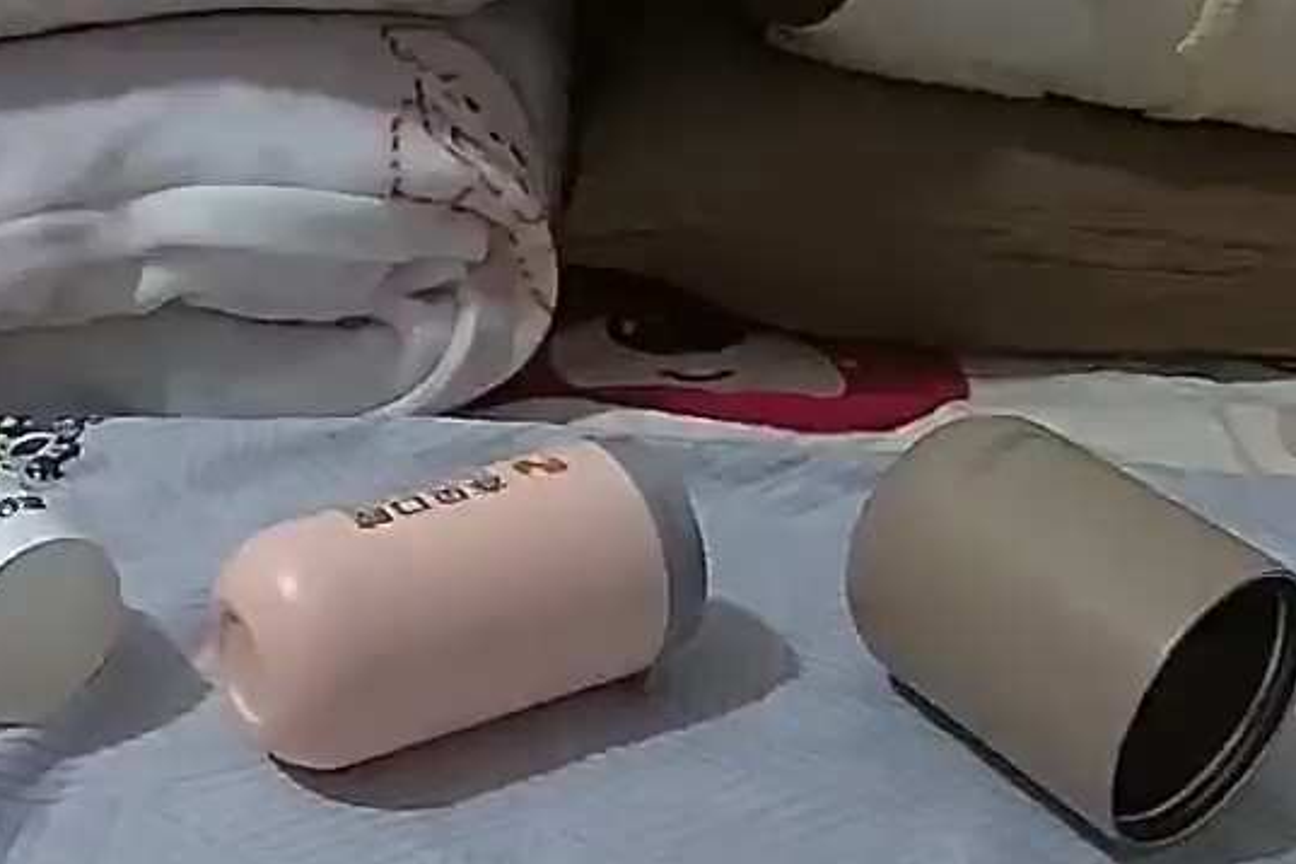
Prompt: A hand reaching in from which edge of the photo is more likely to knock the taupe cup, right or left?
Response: right

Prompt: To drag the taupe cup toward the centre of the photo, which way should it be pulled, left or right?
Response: left

